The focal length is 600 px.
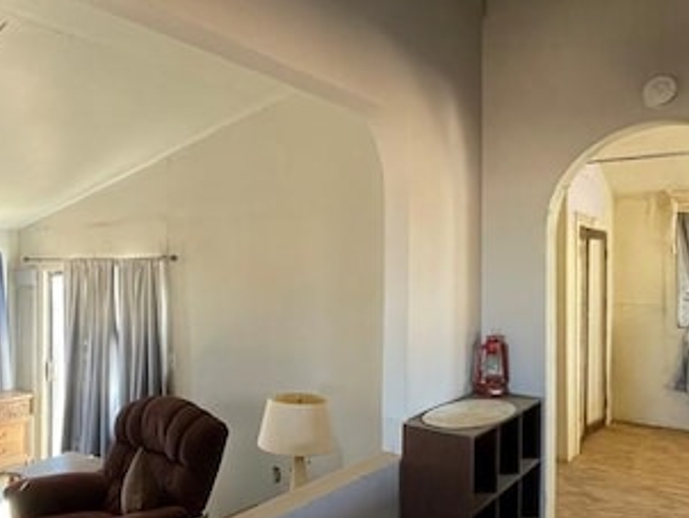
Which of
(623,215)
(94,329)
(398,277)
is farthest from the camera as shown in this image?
(623,215)

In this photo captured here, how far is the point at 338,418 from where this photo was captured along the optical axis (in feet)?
11.6

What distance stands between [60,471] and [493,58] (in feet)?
11.5

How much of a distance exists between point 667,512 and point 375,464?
100 inches

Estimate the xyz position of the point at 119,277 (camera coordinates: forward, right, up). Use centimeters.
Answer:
(445, -175, -14)

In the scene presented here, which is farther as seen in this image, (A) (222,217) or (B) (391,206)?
(A) (222,217)

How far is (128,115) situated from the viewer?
3.51 m

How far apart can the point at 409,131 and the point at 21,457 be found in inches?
180

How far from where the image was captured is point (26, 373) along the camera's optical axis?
5.41 meters

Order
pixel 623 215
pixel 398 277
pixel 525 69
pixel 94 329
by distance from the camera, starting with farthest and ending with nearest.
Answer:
1. pixel 623 215
2. pixel 94 329
3. pixel 525 69
4. pixel 398 277

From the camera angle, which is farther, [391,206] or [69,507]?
[69,507]

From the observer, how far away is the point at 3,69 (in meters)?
2.66

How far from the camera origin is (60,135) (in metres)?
3.58

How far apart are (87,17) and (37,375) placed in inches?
159

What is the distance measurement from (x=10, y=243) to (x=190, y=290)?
2.52m

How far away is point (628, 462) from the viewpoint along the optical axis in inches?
198

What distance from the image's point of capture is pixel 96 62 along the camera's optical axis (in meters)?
2.82

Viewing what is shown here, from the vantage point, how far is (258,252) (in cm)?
384

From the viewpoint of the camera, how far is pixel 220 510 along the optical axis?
3913 millimetres

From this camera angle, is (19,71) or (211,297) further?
(211,297)

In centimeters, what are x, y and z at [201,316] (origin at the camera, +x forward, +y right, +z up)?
(411, -103, -40)

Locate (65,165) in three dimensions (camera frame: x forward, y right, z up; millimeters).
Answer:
(4102, -2018, 666)

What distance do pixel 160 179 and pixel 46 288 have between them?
6.25ft
